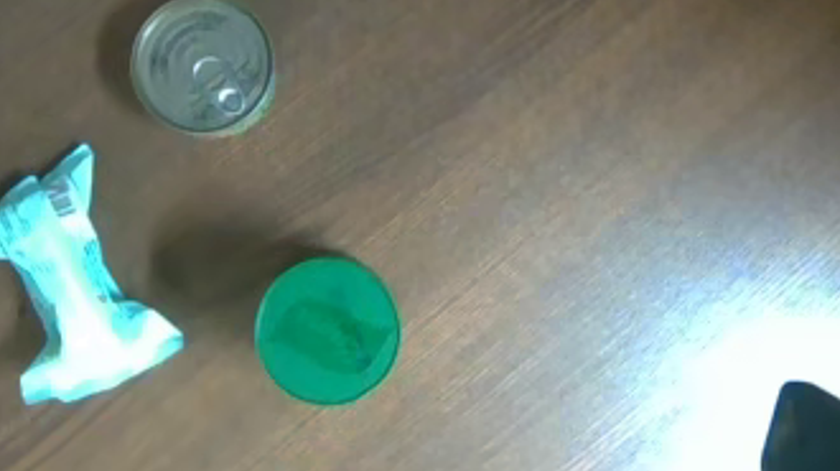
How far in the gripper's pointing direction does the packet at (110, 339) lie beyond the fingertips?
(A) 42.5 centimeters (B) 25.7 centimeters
B
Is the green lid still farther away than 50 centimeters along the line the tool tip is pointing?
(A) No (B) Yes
A
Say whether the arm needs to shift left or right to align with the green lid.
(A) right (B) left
B
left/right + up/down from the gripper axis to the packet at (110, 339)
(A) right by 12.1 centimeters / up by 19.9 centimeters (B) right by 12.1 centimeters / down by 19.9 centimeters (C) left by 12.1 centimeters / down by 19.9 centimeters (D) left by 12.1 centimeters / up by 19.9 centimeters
C
